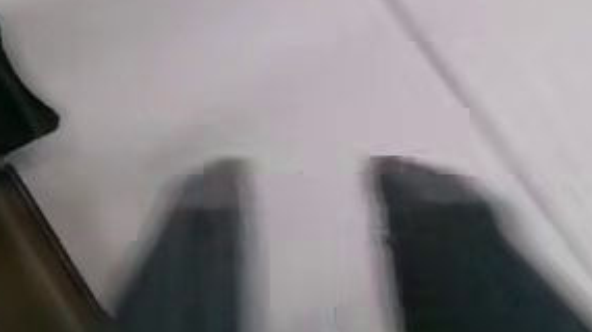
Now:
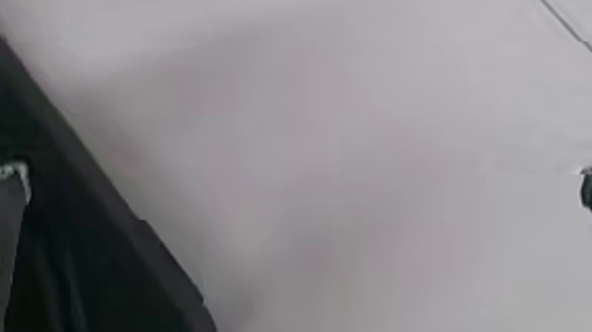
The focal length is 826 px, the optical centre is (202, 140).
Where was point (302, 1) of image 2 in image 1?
out of view
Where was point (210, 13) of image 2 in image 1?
out of view
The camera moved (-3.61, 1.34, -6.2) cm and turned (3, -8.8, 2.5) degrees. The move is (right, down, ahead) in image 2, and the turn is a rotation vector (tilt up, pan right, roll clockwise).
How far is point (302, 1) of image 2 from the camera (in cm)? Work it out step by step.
Same point in image 1: out of view, so can't triangulate
Depth by eye ≈ 27.6 cm
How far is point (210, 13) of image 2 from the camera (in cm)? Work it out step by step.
Same point in image 1: out of view, so can't triangulate
Depth by eye ≈ 26.2 cm
